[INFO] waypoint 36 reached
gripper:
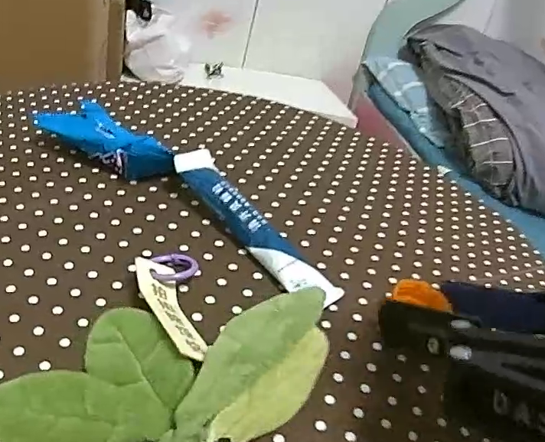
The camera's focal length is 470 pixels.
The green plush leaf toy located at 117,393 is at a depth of 135 millimetres.
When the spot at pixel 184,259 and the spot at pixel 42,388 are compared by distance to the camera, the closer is the spot at pixel 42,388.
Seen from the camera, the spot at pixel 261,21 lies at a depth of 1404 millimetres.
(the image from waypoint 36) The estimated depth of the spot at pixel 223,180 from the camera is 231 millimetres.
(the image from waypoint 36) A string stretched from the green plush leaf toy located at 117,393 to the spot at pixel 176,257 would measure 75 millimetres.
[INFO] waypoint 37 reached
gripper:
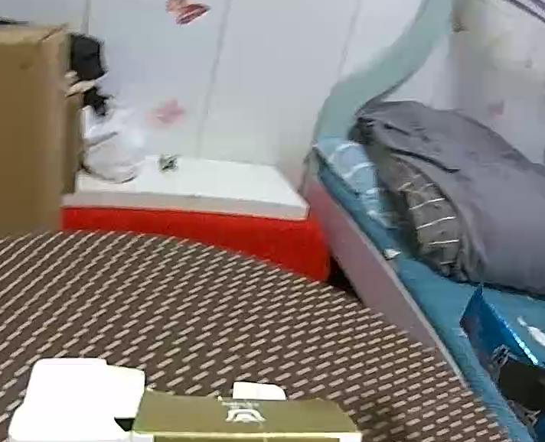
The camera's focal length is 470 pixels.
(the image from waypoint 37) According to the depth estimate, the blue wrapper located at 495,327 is 215 millimetres from the camera.
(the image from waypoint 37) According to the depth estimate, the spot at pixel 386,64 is 1538 millimetres from the camera.
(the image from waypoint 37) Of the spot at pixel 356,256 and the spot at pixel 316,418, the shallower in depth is the spot at pixel 316,418.
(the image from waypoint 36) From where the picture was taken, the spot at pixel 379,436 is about 157 millimetres away.
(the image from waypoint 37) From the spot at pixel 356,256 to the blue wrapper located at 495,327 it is 1113 millimetres.
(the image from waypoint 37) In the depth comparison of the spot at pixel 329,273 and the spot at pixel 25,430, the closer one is the spot at pixel 25,430.
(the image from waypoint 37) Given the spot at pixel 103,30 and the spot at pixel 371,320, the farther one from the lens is the spot at pixel 103,30.
